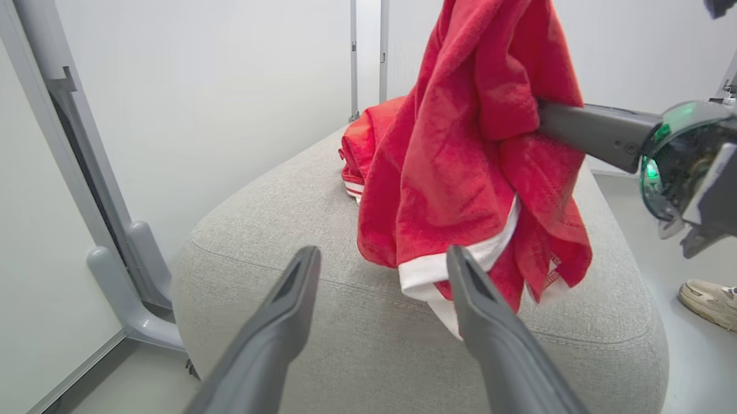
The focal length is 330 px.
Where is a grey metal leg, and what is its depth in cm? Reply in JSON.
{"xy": [114, 270], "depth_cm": 54.1}
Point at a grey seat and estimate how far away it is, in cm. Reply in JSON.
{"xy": [367, 325], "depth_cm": 30.8}
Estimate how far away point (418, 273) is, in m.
0.187
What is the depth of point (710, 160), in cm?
12.1
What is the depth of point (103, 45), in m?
0.472
